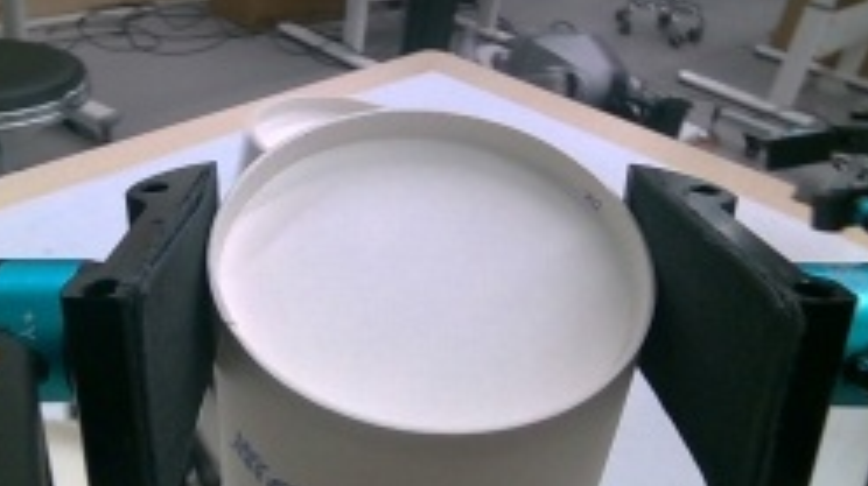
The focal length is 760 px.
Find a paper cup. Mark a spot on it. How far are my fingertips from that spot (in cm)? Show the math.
Where the fingertips would meet: at (418, 263), depth: about 11.4 cm
Paper cup: at (432, 270), depth: about 8.7 cm
Ahead = object depth - fingertip depth = 8.7 - 11.4 = -2.7 cm
Right of the fingertips: about -0.1 cm
Down from the fingertips: about -0.1 cm
Total distance = sqrt(ahead^2 + right^2 + down^2) = sqrt((-2.7)^2 + (-0.1)^2 + (-0.1)^2) = 2.7 cm
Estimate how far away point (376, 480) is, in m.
0.07
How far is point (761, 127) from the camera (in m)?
2.46
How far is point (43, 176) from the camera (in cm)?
56.1
